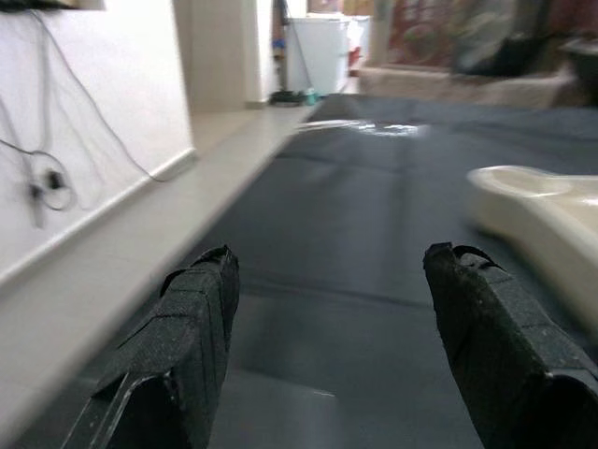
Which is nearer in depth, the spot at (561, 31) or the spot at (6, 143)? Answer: the spot at (561, 31)
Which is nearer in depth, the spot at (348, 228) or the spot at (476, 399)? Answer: the spot at (476, 399)
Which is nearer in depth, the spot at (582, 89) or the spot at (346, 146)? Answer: the spot at (346, 146)
